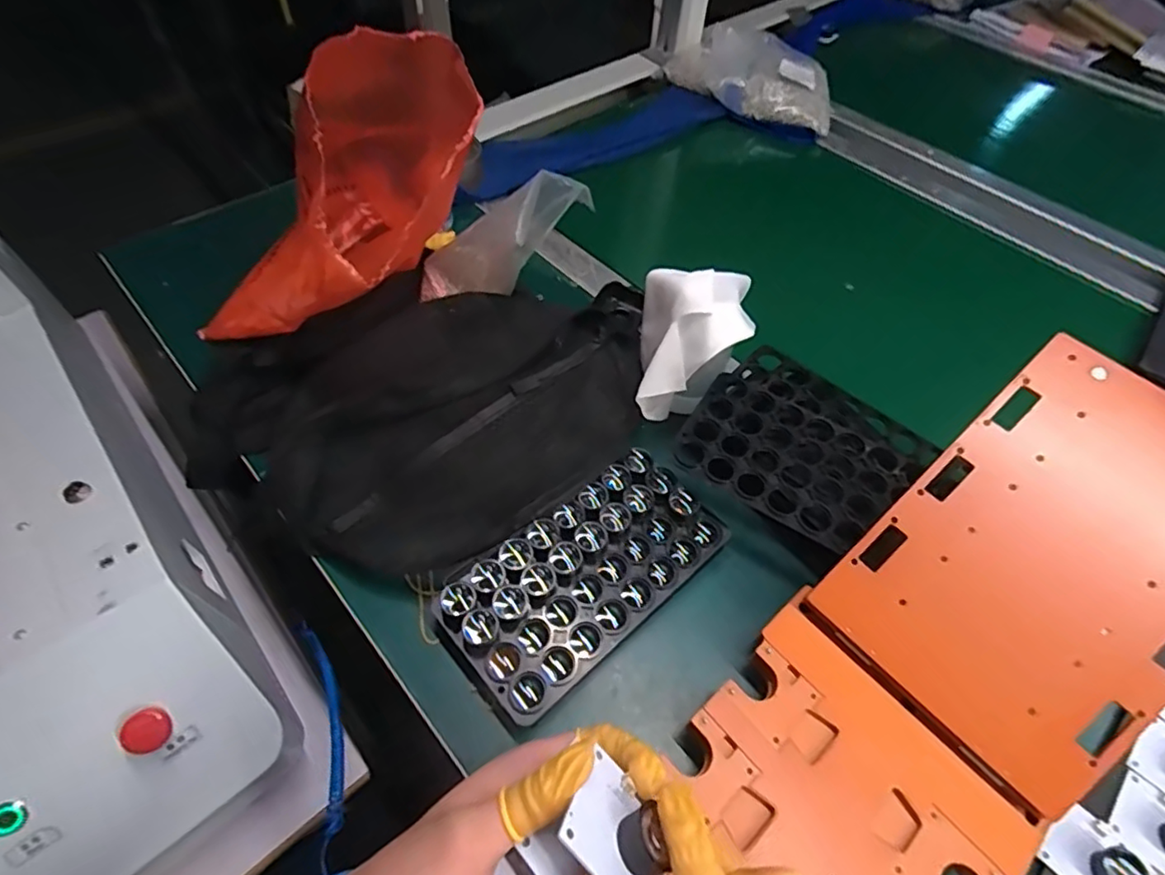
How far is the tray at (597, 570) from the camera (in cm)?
40.2
